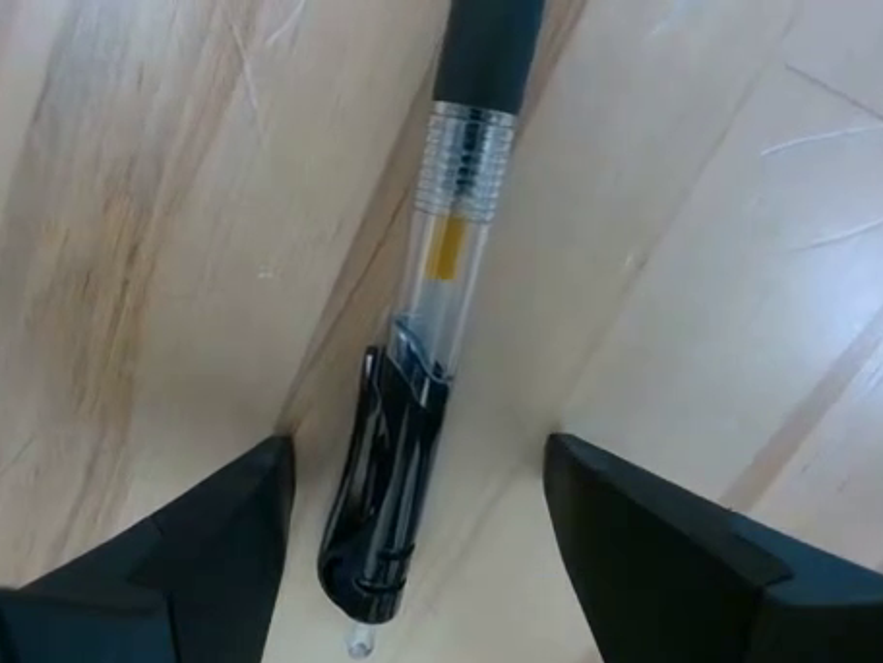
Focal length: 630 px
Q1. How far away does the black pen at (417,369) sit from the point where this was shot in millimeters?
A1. The camera is 90 mm from the black pen at (417,369).

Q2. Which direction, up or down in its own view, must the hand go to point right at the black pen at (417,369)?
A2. Up, in its own frame.

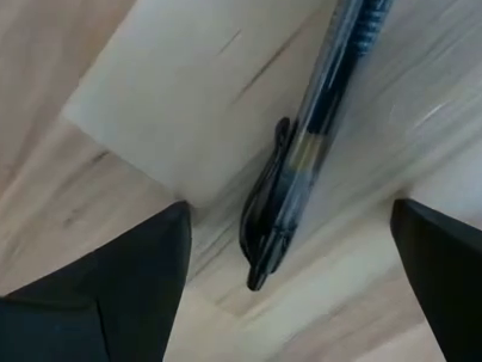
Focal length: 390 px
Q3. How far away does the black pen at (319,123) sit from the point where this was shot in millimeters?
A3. The camera is 82 mm from the black pen at (319,123).

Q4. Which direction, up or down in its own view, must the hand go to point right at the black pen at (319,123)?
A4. Up, in its own frame.

